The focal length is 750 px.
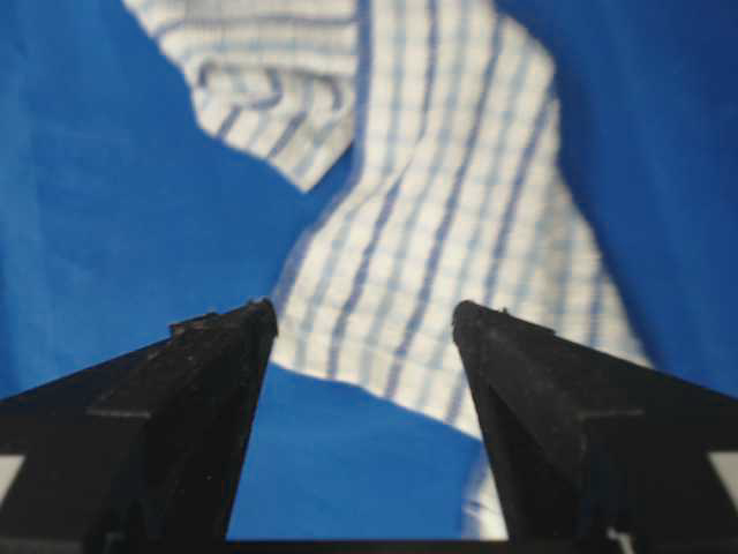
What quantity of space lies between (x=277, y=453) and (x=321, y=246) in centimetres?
8.7

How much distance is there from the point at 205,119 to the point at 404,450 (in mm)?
160

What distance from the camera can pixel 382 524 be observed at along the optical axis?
0.991 ft

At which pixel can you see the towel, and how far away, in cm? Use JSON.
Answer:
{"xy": [450, 218], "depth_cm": 31.6}

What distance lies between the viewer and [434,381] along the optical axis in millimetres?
310

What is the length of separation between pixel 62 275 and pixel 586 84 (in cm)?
23.5

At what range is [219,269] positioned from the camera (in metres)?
0.310

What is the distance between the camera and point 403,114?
0.315 metres

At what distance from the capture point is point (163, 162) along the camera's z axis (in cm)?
31.3

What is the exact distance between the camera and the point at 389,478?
0.305 metres

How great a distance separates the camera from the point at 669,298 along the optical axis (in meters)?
0.317

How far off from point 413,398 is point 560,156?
12.3 cm

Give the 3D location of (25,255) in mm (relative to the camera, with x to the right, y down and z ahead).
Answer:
(-138, -13, 305)

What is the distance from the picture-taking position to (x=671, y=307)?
1.038ft

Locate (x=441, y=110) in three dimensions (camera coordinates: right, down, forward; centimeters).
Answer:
(3.2, -7.5, 31.6)
